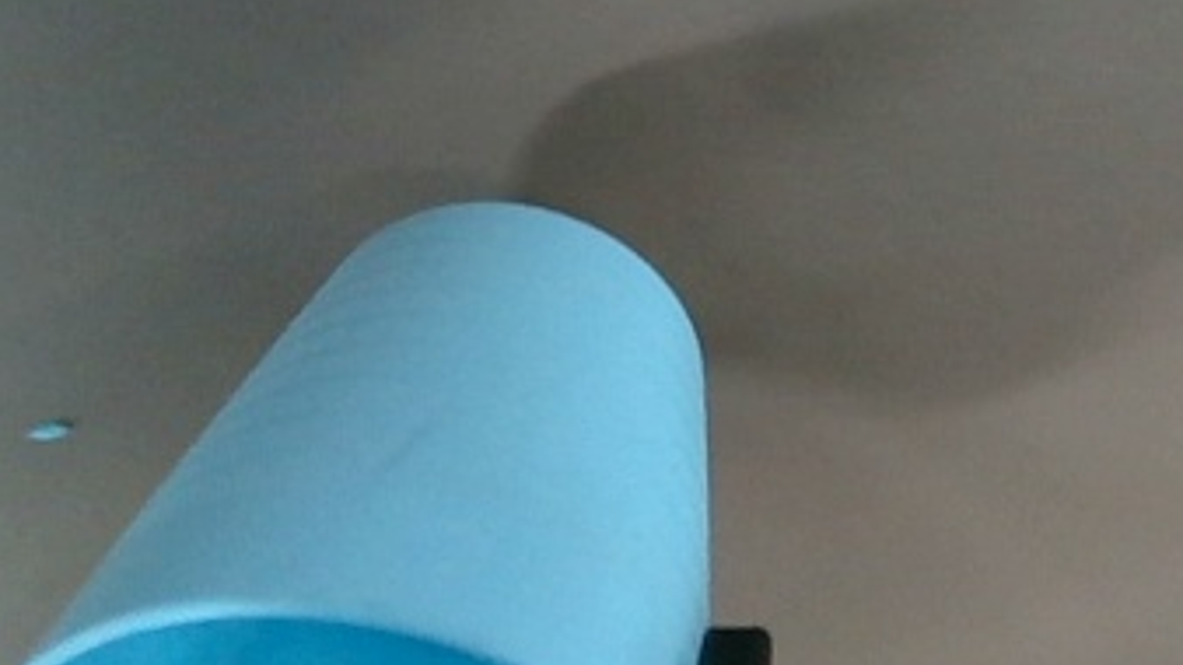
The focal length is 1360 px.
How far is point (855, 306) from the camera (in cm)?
23.8
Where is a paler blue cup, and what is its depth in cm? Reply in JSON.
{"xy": [421, 558], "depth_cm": 13.0}
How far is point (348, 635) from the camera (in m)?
0.190
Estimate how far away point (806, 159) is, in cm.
22.3
